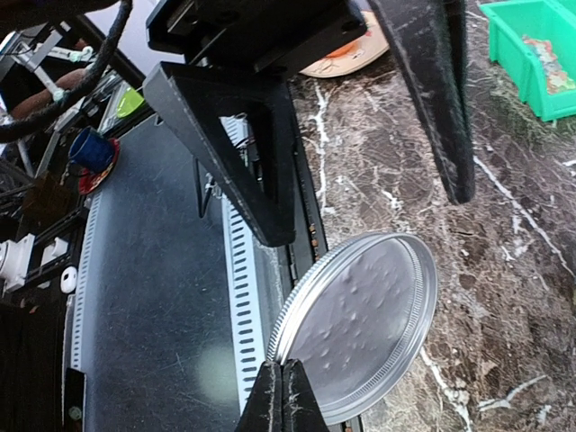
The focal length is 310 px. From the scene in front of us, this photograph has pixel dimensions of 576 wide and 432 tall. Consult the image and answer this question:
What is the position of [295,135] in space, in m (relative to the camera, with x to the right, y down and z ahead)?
(0.023, -0.116, 0.429)

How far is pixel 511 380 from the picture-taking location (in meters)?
0.194

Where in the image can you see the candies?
(552, 63)

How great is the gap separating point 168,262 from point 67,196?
267.8 centimetres

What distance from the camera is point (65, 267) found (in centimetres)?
54.7

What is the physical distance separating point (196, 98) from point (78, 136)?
2.225 ft

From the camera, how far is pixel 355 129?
0.388 m

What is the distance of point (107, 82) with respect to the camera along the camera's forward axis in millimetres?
916

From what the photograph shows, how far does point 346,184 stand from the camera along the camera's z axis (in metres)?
0.358

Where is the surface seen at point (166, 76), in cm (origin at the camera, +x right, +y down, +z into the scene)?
(-4.3, -5.3, 10.4)

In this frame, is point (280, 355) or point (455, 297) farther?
point (455, 297)

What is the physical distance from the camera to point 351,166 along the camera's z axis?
365 millimetres

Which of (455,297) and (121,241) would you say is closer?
(455,297)

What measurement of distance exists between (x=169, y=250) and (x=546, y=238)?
47.7 centimetres

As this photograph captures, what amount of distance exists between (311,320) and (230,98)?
0.094m

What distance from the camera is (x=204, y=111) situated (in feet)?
0.359

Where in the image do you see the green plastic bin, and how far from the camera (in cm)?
(522, 76), 26.4 cm

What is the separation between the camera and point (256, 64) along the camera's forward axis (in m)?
0.136

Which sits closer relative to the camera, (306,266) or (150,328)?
(306,266)
